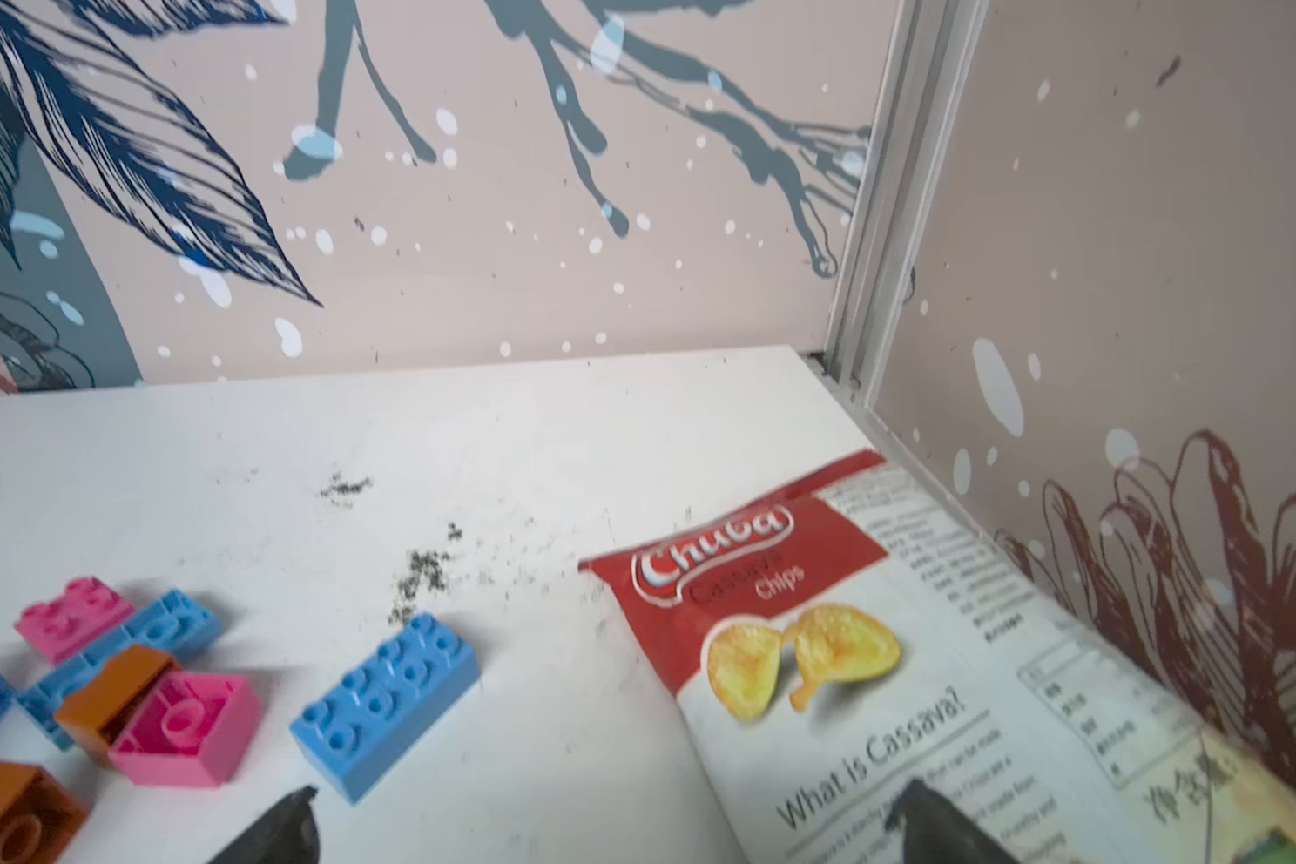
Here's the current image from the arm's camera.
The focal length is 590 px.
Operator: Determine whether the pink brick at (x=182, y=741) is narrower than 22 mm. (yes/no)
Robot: No.
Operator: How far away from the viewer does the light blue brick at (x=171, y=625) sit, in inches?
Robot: 10.3 in.
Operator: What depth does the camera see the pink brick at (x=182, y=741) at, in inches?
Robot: 8.3 in.
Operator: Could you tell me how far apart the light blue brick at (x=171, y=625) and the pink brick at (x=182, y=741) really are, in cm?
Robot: 7.2 cm.
